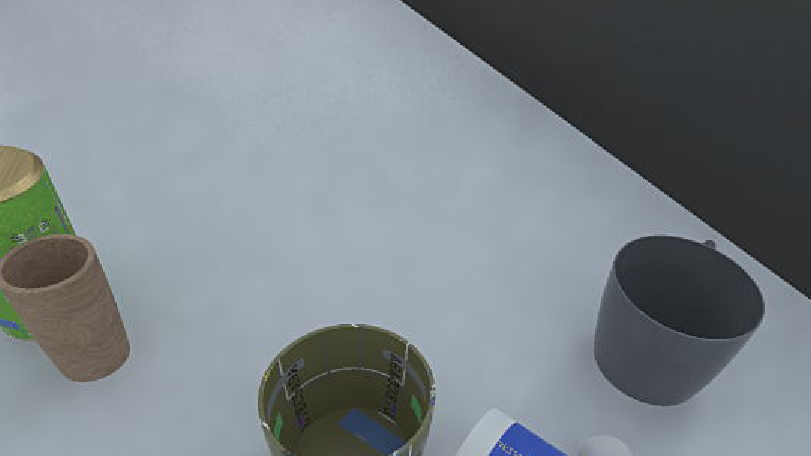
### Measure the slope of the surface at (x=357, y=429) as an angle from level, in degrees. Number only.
0

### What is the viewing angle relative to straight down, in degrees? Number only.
51

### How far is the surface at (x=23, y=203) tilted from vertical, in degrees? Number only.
0

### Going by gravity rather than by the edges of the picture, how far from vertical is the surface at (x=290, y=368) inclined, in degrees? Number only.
2

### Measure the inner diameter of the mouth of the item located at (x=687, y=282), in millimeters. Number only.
97

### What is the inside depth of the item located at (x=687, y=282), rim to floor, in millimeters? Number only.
82

